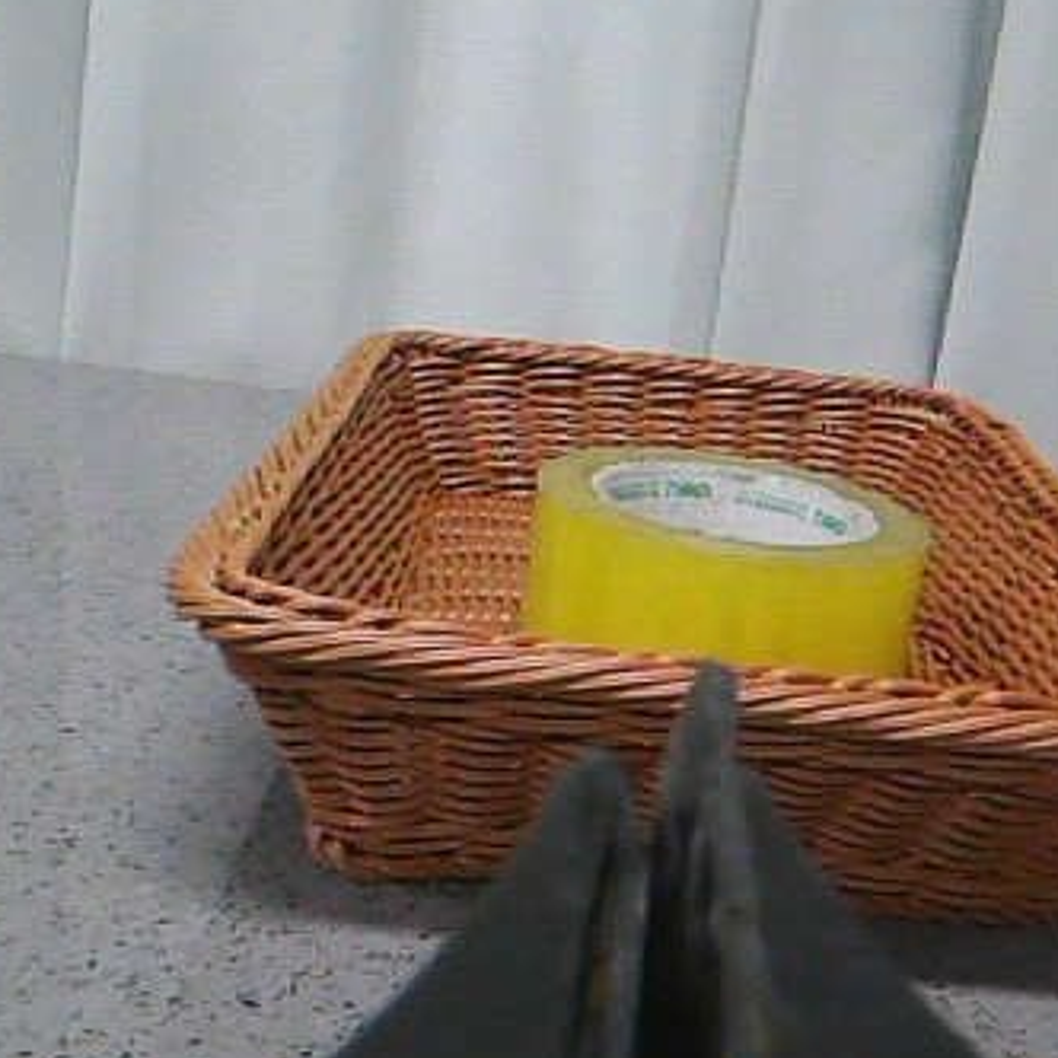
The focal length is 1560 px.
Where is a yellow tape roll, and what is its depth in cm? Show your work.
Position in the image: (756, 562)
Edge pixels: (535, 532), (920, 583)
Size in the image = √((920 - 535)² + (583 - 532)²) = 388 px
Physical size ≈ 10.4 cm
Depth = focal length · physical size / size in the image = 1560 · 10.4 / 388 = 41.8 cm
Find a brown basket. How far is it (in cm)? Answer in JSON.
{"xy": [900, 791], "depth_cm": 31.6}
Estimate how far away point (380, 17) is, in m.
0.739
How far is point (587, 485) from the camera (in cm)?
43.1
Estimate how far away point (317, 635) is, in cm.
29.2
